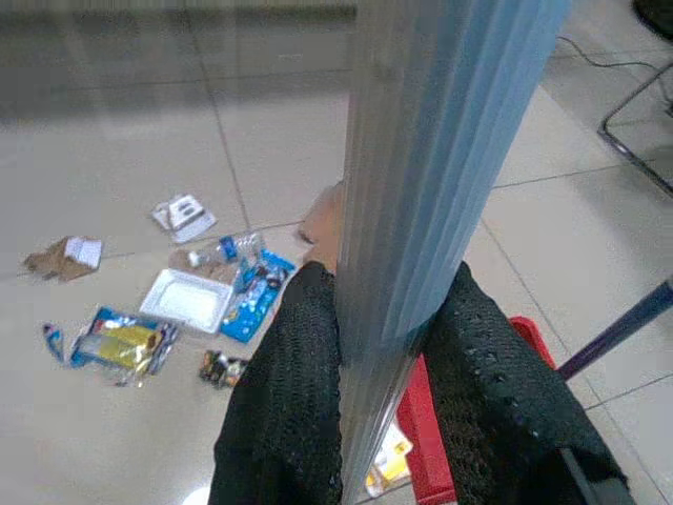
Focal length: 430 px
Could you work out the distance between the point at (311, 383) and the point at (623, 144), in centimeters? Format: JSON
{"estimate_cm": 150.6}
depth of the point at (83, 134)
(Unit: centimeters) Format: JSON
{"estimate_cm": 94.8}
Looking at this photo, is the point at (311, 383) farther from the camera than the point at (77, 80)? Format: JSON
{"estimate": false}
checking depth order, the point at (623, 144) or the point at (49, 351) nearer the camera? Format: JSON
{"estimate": "point at (49, 351)"}
